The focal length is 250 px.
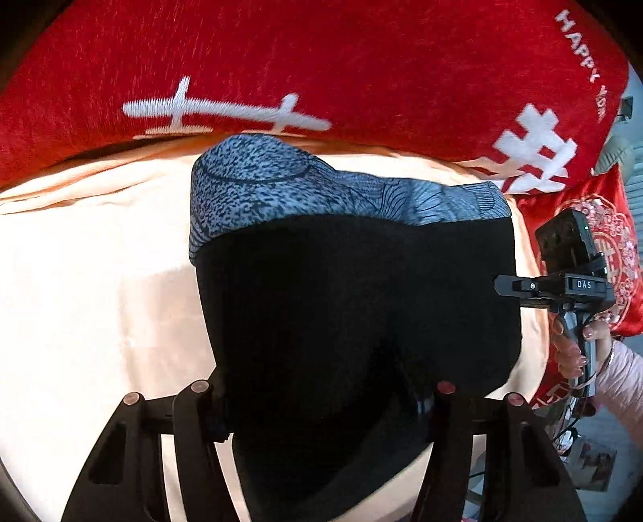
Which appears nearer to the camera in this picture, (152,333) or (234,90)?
(234,90)

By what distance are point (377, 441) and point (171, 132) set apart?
234 mm

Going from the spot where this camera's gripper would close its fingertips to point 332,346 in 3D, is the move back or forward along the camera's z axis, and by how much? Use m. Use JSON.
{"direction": "back", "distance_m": 0.036}

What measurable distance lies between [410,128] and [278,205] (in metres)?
0.19

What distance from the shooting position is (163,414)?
2.46 inches

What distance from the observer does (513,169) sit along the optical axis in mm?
295

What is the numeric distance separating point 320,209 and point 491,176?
0.38 m

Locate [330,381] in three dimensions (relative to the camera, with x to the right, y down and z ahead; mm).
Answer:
(3, 43, 92)

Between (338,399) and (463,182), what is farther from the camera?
(463,182)

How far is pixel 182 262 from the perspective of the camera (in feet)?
0.56

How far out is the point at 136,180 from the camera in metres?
0.15

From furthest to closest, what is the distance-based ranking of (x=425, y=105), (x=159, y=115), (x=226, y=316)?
1. (x=425, y=105)
2. (x=159, y=115)
3. (x=226, y=316)

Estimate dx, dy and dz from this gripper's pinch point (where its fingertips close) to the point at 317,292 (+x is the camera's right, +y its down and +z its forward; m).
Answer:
(-0.002, -0.027, -0.036)

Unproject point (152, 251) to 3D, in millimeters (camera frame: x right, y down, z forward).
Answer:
(-136, -17, 164)

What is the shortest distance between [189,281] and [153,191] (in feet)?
0.27

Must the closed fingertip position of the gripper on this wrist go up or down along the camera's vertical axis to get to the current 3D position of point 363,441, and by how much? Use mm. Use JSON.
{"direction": "down", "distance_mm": 45}

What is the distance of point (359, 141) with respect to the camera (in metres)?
0.21

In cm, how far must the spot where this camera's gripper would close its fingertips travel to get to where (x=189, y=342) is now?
11.3

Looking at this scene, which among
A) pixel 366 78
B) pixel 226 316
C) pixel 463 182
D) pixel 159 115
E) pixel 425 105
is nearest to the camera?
pixel 226 316

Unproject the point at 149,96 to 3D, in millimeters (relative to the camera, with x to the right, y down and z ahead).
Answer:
(-108, -110, 96)

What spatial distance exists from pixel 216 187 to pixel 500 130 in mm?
308

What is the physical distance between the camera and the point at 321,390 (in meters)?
0.09

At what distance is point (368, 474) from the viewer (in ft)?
0.34

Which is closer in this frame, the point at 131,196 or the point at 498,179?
the point at 131,196

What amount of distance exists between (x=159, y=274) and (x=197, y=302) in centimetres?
4.0

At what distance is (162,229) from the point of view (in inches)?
6.59

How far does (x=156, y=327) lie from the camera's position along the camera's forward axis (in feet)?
0.53
